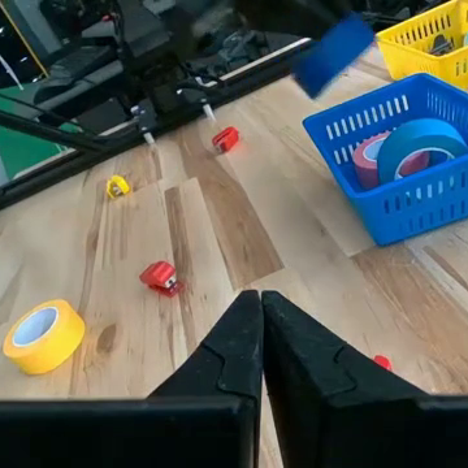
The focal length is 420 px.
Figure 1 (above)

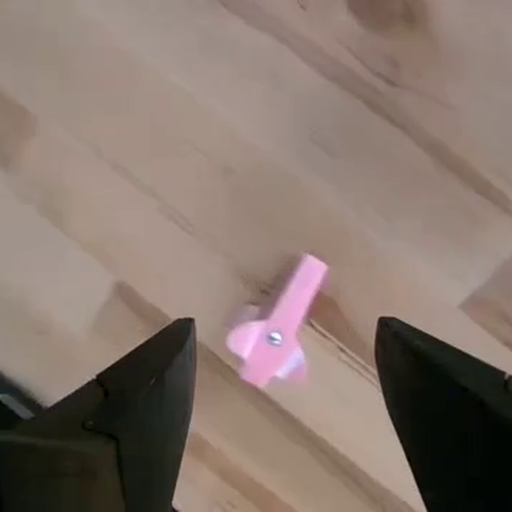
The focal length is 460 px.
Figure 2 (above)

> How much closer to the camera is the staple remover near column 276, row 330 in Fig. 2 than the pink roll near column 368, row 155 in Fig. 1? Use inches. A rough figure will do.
7 inches
